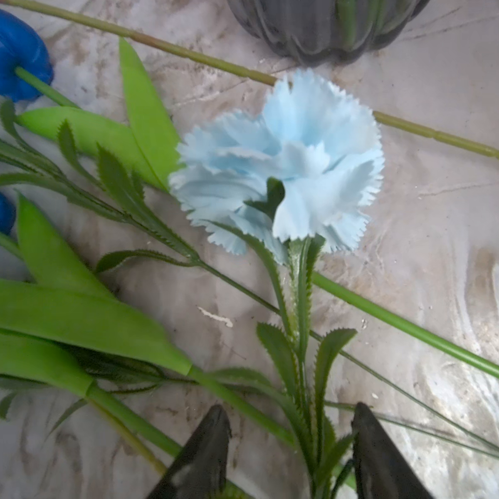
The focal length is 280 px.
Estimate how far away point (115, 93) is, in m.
0.15
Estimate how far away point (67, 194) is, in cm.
12.5
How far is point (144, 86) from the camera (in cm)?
13.2
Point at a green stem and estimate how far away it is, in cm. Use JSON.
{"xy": [161, 44], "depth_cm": 14.7}
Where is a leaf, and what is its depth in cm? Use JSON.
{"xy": [155, 134], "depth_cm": 12.7}
